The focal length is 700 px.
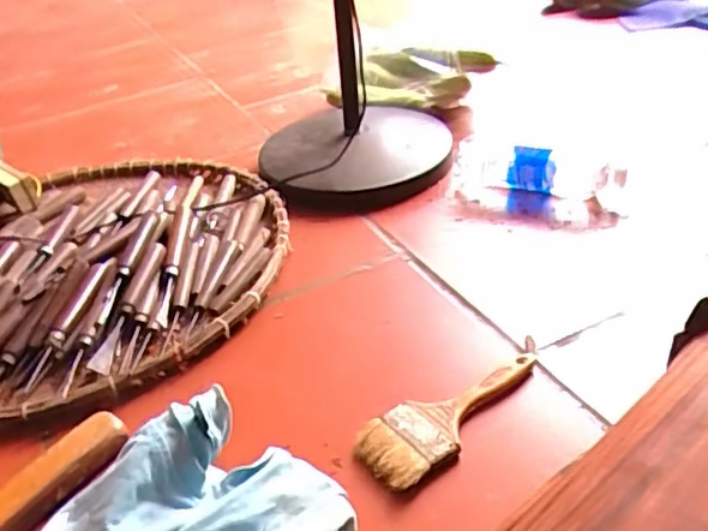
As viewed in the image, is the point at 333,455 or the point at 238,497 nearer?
the point at 238,497

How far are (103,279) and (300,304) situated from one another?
0.215 metres

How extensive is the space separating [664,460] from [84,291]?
63.4 cm

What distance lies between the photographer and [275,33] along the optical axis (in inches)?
67.42

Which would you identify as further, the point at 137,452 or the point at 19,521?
the point at 19,521

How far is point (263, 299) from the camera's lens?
29.62 inches

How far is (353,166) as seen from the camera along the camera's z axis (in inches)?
36.22

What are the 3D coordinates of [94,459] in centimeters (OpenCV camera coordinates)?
(-21.1, 15.7, 57.1)

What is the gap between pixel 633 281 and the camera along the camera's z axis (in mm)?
852

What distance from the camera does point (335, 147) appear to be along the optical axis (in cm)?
94.3

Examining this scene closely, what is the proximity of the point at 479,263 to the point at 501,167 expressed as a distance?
0.163m

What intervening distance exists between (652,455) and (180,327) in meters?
0.536

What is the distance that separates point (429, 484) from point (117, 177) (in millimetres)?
745

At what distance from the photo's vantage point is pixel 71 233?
3.004 ft

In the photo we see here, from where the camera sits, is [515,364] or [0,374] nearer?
[515,364]

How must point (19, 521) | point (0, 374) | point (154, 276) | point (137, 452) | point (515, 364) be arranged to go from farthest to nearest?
point (154, 276)
point (0, 374)
point (515, 364)
point (19, 521)
point (137, 452)

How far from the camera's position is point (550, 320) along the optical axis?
2.880 feet

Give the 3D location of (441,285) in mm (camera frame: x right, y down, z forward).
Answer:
(95, 22, 766)

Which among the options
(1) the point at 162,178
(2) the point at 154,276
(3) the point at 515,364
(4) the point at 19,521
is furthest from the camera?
(1) the point at 162,178

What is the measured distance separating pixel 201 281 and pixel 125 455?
316 mm

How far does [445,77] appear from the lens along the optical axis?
1.086 meters

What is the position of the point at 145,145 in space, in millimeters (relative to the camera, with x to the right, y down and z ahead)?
(-370, -212, 1251)

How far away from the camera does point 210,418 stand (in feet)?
1.681
